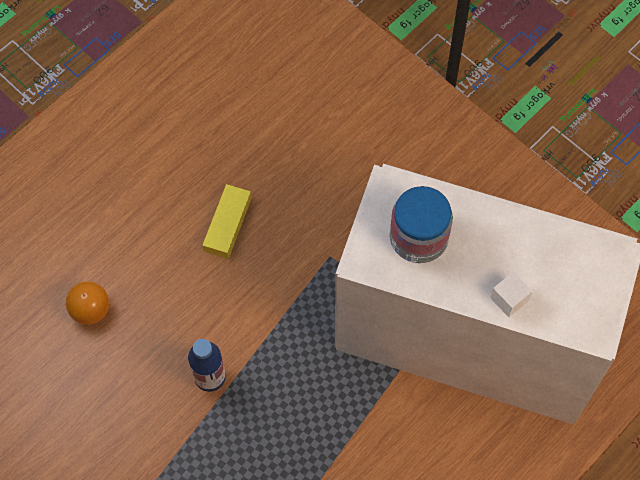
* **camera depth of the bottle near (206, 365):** 2.2m.
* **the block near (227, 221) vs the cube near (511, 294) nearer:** The cube.
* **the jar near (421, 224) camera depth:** 1.9m.
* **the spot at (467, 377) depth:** 2.2m.
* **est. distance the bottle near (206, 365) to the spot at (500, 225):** 0.5m.
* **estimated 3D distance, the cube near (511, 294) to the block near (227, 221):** 0.6m.
